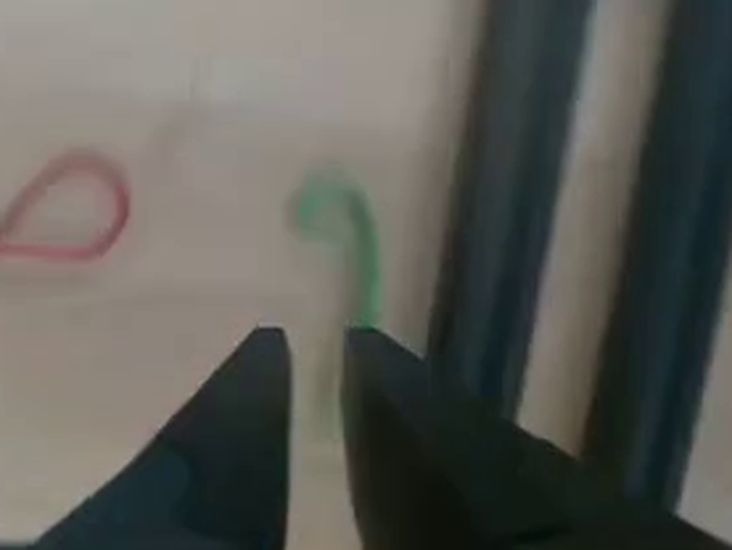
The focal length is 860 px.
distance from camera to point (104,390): 8.4 inches
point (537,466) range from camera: 2.9 inches
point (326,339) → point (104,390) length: 2.4 inches
